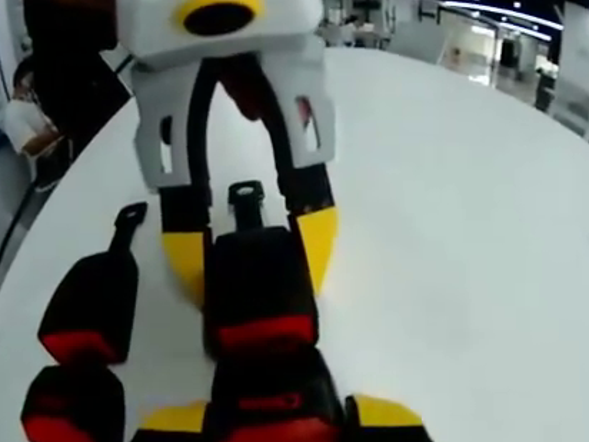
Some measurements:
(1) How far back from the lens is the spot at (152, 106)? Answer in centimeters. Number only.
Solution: 12.2
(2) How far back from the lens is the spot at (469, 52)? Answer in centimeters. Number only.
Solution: 438.4
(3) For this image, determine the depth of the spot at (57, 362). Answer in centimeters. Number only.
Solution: 12.5
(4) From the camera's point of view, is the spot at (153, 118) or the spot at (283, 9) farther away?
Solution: spot at (153, 118)
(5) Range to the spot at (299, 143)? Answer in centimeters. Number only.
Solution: 13.8
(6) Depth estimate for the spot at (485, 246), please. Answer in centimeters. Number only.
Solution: 19.9
